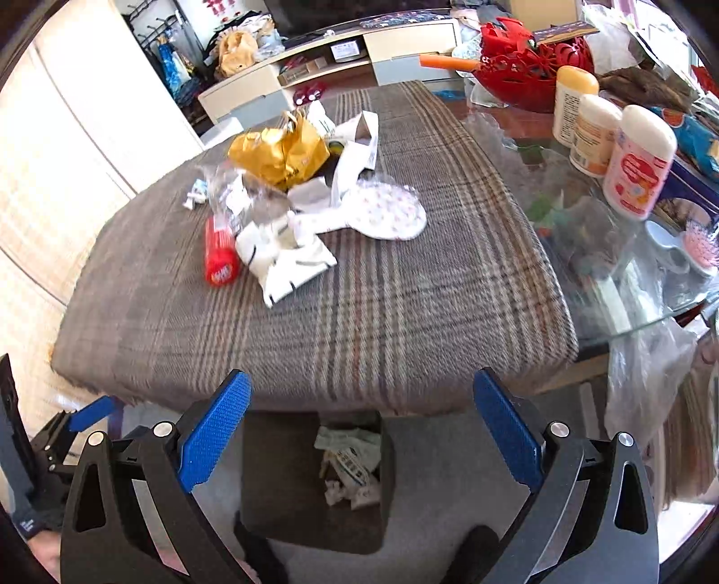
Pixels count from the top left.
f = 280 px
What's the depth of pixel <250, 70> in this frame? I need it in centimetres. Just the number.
102.3

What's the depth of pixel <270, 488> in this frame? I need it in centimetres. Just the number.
30.8

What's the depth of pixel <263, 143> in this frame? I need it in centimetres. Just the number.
21.8

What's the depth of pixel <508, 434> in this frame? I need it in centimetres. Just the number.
7.2

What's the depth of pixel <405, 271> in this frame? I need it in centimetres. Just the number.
19.3

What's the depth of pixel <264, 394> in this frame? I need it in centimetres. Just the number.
18.0

